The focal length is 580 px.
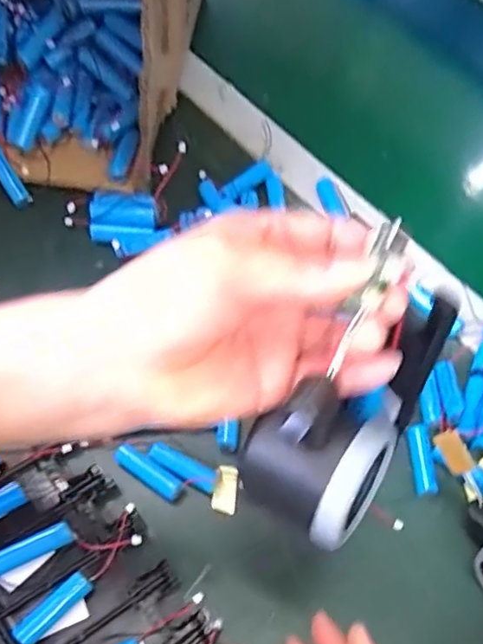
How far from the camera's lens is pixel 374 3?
908 millimetres

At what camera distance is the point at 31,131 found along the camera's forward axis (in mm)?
536

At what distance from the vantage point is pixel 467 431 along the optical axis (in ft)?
1.296

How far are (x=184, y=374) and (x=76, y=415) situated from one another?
0.162 feet

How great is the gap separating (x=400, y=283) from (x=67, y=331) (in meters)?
0.125

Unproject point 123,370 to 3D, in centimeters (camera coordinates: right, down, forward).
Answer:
(-4.2, 2.2, 21.8)

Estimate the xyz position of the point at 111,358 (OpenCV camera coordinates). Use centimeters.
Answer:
(-4.6, 1.8, 21.8)

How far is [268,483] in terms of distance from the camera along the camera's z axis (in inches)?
10.06

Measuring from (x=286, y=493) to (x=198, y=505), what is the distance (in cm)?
14.5

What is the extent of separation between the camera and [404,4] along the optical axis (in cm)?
89.4

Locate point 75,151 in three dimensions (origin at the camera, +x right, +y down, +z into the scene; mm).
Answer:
(-131, -122, 542)

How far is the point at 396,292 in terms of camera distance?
0.222 meters

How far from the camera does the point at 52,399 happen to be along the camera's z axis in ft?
0.771

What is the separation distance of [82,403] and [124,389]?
21 millimetres

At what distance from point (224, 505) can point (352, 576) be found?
0.332ft

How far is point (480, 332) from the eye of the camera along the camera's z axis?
436mm

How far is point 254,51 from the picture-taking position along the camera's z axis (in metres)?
1.002
